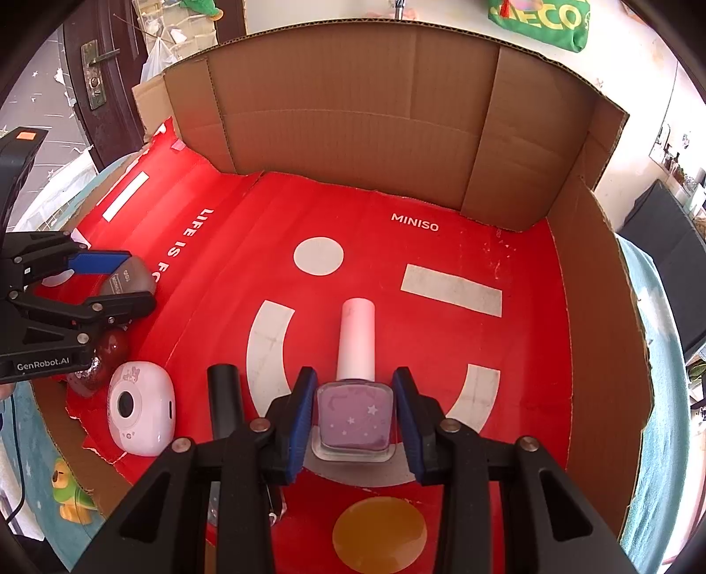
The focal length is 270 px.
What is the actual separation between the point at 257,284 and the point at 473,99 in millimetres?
176

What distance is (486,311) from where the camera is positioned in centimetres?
14.8

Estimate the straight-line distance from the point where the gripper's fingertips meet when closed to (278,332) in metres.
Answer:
0.048

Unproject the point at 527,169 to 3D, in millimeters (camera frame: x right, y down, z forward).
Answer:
(115, -91, 135)

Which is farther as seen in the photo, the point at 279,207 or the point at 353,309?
the point at 279,207

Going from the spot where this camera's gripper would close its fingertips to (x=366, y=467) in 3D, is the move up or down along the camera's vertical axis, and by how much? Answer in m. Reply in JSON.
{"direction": "down", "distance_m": 0.036}

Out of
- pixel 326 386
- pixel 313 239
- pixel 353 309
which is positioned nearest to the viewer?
pixel 326 386

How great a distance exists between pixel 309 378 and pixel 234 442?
0.044 m

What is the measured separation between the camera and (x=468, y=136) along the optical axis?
5.39 inches

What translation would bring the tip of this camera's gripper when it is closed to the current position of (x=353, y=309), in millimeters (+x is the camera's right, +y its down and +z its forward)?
(-1, -35, 1)

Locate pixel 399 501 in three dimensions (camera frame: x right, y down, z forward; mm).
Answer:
(18, 76, 84)

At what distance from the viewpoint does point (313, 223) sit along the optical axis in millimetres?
184

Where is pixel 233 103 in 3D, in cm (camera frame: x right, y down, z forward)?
(-9.9, -16.7, 15.9)

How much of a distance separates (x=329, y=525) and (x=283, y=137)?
25.4 centimetres

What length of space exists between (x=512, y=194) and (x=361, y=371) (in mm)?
159

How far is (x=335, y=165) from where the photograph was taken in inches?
7.61

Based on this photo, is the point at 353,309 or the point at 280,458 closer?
the point at 280,458

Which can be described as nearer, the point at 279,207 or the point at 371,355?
the point at 371,355

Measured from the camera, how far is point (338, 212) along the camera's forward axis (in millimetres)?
191

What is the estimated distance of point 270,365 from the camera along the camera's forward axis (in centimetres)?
13.0

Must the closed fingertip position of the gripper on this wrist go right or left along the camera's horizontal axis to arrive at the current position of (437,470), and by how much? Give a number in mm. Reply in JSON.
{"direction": "right", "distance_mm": 22}

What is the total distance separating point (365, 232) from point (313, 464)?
0.144 meters

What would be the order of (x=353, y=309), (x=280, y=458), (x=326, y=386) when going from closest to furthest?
1. (x=280, y=458)
2. (x=326, y=386)
3. (x=353, y=309)

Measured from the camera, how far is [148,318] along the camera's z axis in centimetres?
14.3

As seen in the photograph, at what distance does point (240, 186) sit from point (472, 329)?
220 millimetres

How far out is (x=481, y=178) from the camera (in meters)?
0.157

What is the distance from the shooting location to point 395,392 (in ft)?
0.352
